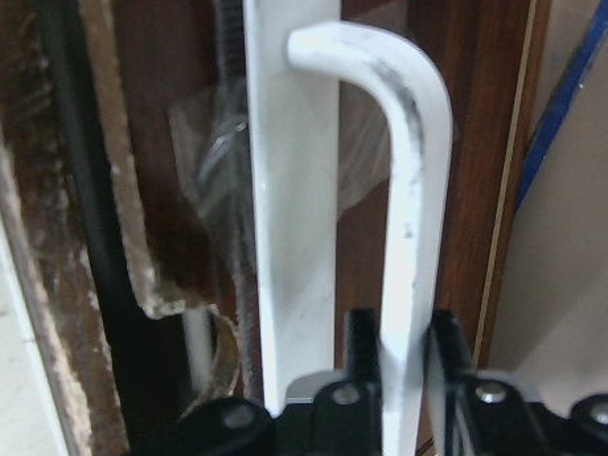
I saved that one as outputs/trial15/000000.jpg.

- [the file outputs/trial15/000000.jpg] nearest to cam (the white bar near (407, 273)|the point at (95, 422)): The white bar near (407, 273).
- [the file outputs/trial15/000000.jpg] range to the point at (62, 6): 4.4 inches.
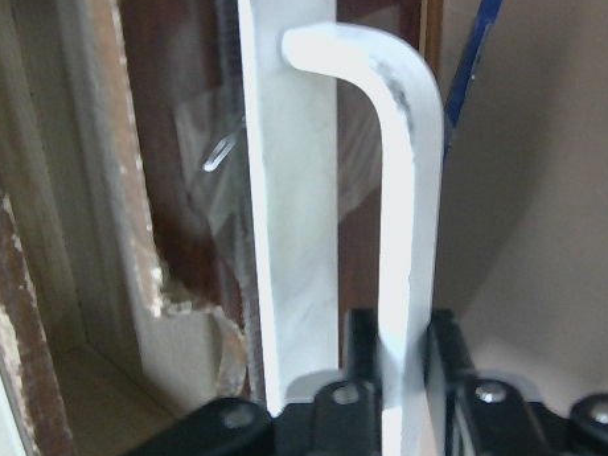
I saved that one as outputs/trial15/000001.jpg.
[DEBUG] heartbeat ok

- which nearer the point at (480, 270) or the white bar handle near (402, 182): The white bar handle near (402, 182).
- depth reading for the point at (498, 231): 11.6 inches.
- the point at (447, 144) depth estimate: 11.6 inches.
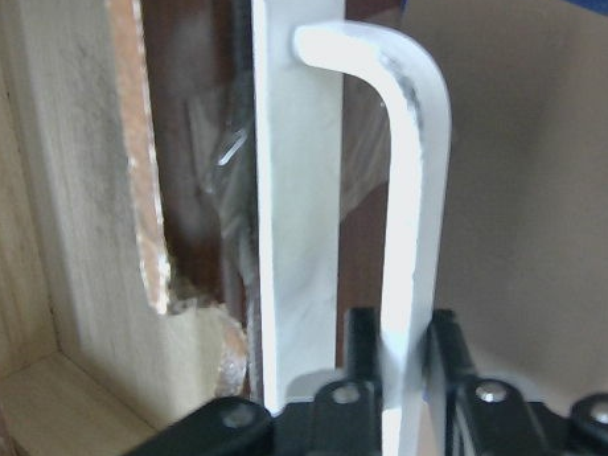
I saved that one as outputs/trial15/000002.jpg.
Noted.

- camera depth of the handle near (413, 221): 4.7 inches.
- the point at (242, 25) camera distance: 4.6 inches.
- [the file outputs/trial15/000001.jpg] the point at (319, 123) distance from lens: 5.3 inches.
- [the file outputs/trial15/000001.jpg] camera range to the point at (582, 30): 9.0 inches.
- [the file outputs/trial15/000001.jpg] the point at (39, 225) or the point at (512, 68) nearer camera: The point at (512, 68).
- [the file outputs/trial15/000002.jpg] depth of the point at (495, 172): 11.0 inches.
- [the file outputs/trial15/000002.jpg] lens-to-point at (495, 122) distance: 10.6 inches.
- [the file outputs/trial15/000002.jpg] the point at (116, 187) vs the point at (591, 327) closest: The point at (591, 327).
